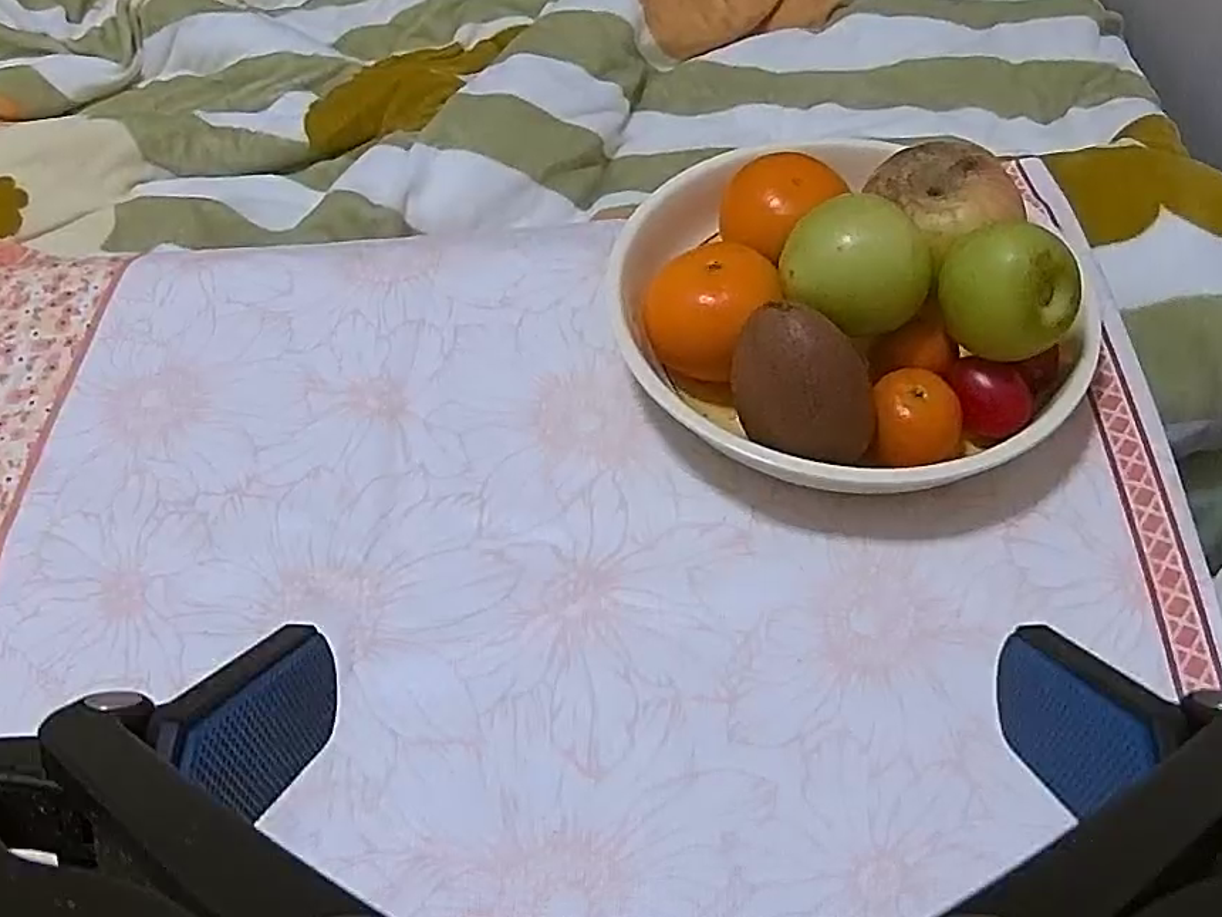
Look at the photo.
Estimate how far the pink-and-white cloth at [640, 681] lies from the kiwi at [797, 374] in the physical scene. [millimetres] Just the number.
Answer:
114
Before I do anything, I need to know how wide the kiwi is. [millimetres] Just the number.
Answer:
50
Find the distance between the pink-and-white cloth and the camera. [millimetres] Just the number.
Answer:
338
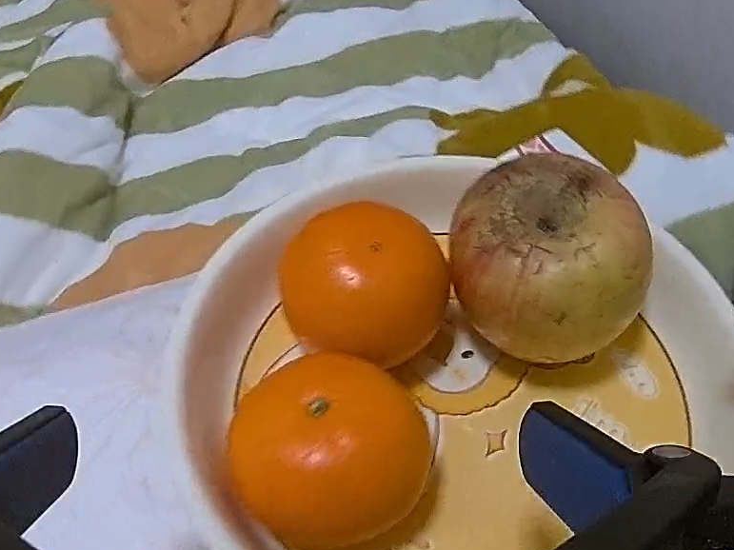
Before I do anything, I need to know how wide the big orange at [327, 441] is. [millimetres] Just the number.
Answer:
55
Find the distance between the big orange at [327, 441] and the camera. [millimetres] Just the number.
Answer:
183
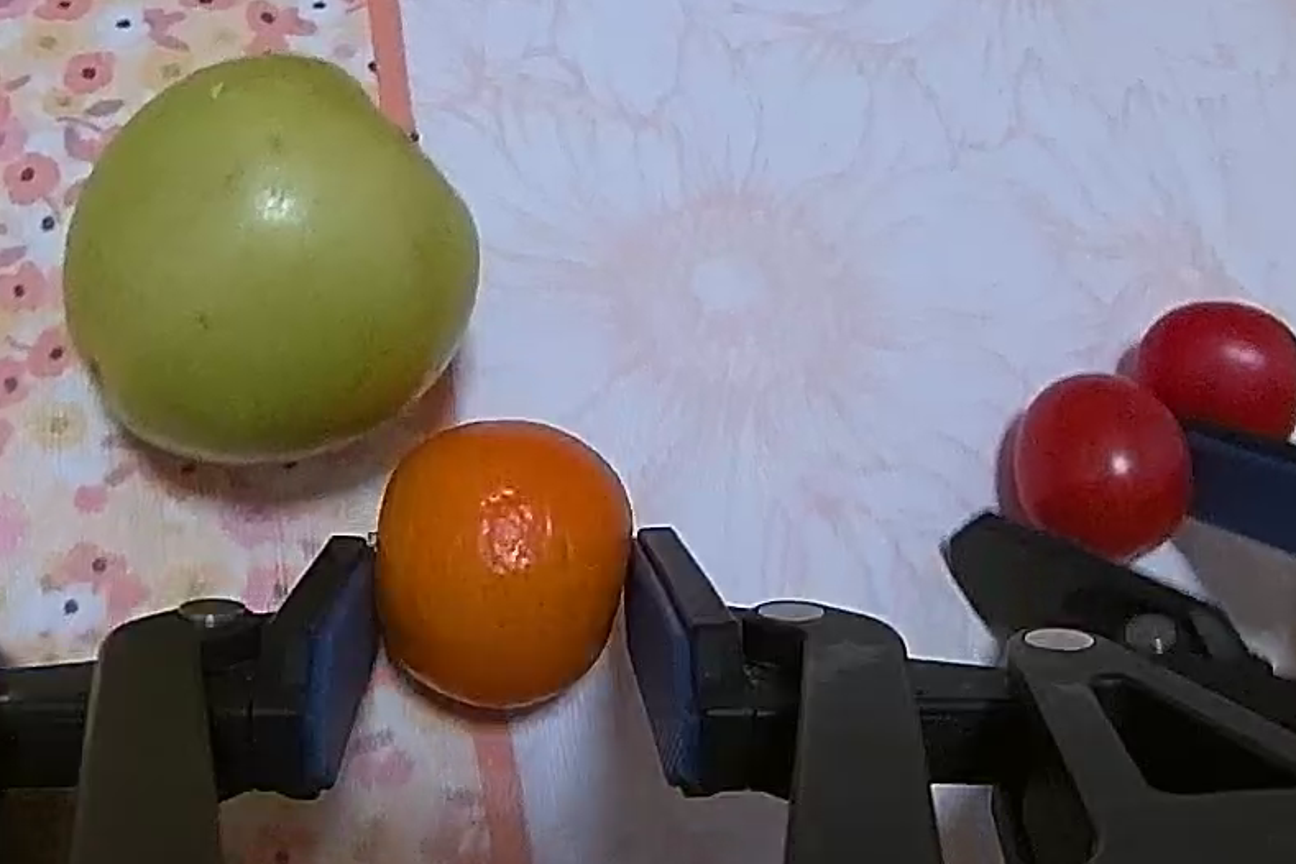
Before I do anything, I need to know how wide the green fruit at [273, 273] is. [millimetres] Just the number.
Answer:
51
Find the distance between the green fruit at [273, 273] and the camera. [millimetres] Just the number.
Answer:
143
